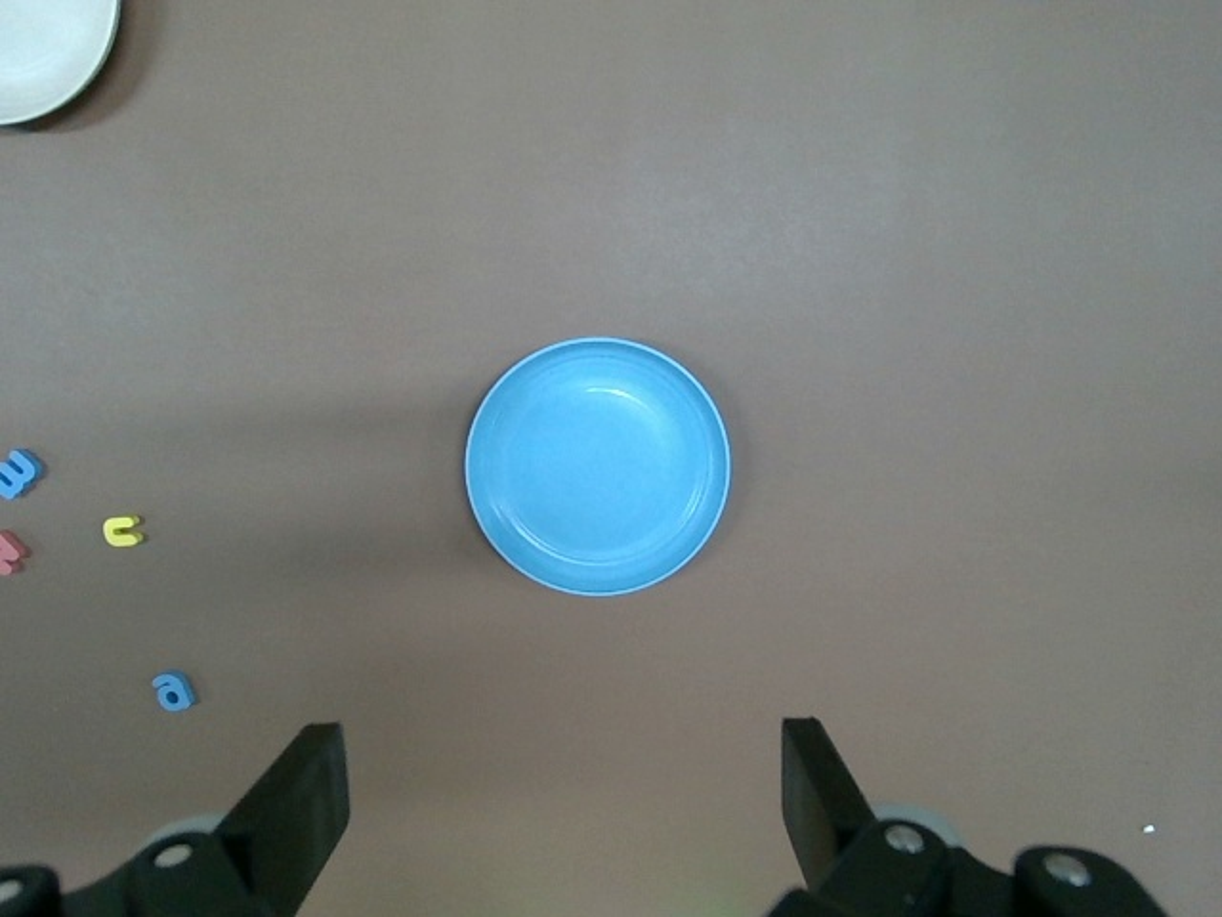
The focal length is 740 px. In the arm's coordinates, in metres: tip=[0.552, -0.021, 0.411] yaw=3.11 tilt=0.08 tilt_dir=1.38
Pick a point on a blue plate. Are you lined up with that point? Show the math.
Blue plate: at (600, 444)
Going straight down, the gripper lands at: (602, 435)
Error right in the picture ≈ -0.002 m
Error up in the picture ≈ -0.007 m
Picture right, in the arm's axes = (cos(yaw), sin(yaw)) = (cos(3.11), sin(3.11)) = (-1.000, 0.032)
Picture up, in the arm's axes = (-sin(yaw), cos(yaw)) = (-0.032, -1.000)
Move = error right × picture right + error up × picture up = -0.002 × (-1.000, 0.032) + (-0.007) × (-0.032, -1.000) = (0.002, 0.007) m
New position = tip + move = (0.552, -0.021) + (0.002, 0.007) = (0.554, -0.014) m
Length of the move = √(0.002² + 0.007²) = 0.007 m
Lined up (within 0.02 m)? 0.007 < 0.02, so yes
